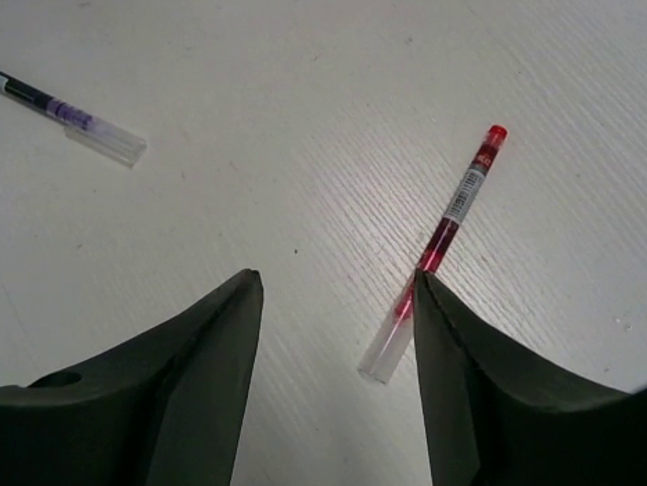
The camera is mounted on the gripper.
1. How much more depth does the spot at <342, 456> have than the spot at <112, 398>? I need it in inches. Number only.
7.2
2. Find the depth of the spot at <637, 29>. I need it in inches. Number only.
11.4
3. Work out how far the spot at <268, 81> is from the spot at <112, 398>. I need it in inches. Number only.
10.1
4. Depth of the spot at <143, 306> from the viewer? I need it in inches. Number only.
10.7
